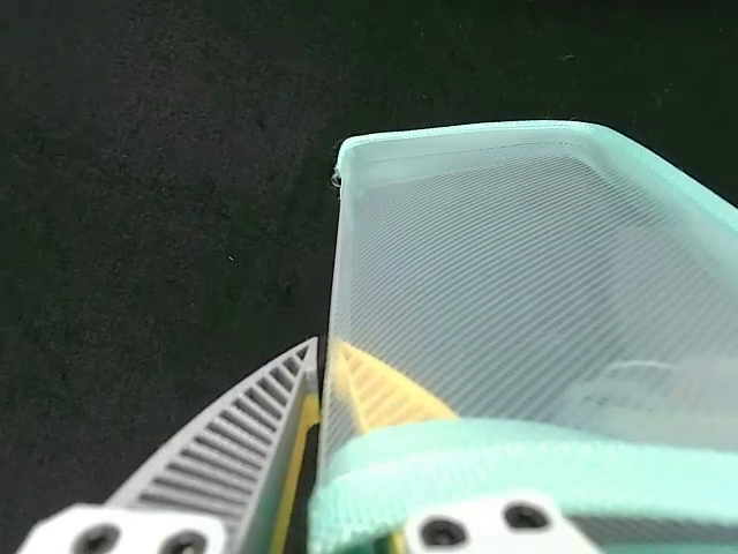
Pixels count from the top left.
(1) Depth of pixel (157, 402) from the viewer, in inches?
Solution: roughly 8.5 in
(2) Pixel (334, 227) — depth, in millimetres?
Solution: roughly 225 mm
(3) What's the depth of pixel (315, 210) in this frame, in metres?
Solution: roughly 0.226 m
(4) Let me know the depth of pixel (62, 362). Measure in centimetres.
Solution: roughly 21.6 cm
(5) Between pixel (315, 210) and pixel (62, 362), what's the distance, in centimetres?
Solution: roughly 12.1 cm
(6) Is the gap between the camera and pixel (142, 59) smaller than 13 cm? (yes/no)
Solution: no
